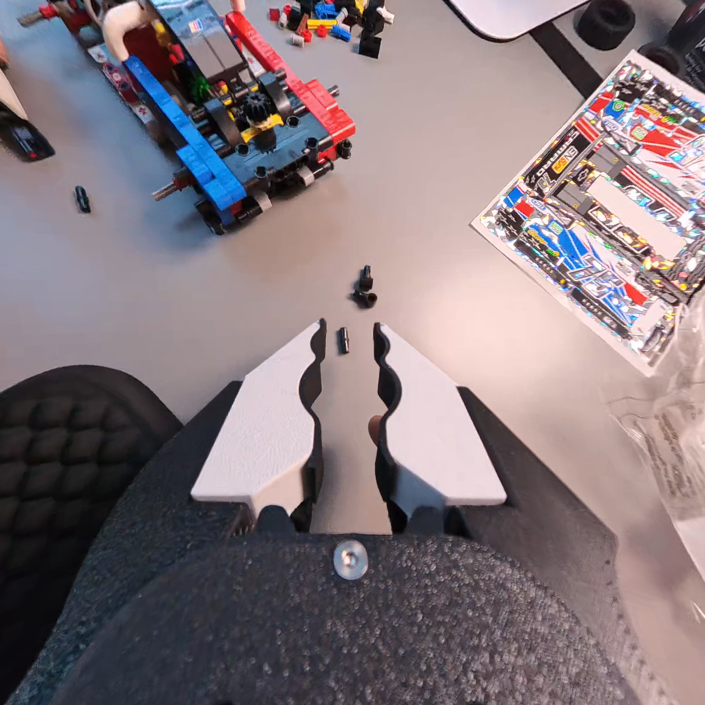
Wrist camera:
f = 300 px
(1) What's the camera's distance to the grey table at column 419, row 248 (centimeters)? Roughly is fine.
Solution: About 21 cm.
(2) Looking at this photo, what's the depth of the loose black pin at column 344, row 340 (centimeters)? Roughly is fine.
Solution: About 18 cm.
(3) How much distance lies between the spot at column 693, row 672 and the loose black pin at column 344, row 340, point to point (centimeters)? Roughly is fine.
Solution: About 27 cm.
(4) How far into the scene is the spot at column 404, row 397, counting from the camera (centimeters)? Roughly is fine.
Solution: About 9 cm.
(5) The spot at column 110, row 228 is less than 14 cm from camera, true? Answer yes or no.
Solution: No.
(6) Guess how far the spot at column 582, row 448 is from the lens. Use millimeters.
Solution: About 188 mm.
